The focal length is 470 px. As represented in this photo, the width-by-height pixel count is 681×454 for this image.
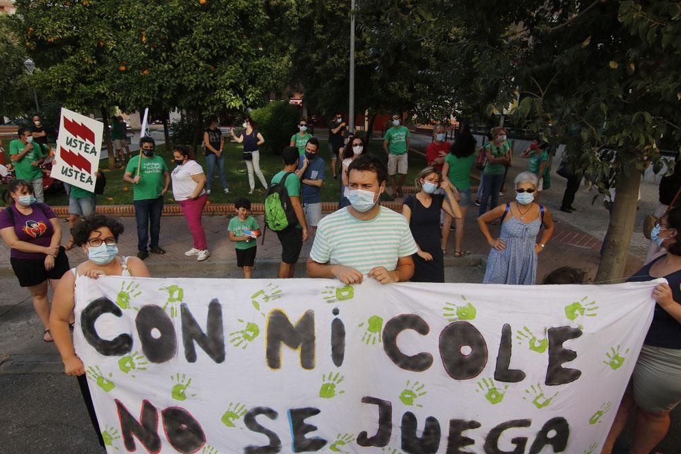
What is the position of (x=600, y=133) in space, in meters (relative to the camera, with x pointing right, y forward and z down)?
(2.15, 3.98, -0.77)

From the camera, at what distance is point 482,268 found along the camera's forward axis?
7.23 m

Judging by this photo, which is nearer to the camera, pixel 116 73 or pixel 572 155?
pixel 572 155

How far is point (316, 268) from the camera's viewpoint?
10.1ft

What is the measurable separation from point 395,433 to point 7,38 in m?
49.2

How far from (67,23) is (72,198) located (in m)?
7.00

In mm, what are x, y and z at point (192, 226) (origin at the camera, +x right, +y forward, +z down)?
(-2263, 7207, -8)

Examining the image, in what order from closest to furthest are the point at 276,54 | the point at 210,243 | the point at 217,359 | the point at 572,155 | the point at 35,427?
the point at 217,359 → the point at 35,427 → the point at 572,155 → the point at 210,243 → the point at 276,54

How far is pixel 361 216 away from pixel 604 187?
7.29ft

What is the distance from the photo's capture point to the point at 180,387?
9.09 feet

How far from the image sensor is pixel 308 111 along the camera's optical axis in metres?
32.3

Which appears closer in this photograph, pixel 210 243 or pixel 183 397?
pixel 183 397

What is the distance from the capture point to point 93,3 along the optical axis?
11.8 meters

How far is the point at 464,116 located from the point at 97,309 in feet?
43.0

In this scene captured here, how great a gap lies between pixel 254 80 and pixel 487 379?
29.5ft

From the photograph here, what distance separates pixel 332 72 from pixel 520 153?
911 centimetres

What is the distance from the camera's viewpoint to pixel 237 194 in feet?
36.5

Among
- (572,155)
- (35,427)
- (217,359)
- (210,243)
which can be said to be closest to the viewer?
(217,359)

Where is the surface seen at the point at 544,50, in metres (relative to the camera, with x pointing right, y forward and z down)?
(2.21, 5.21, -1.92)

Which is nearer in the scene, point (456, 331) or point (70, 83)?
point (456, 331)

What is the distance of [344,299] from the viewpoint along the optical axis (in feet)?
9.08

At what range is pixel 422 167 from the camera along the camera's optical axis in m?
15.9

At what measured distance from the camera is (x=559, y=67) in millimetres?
4541
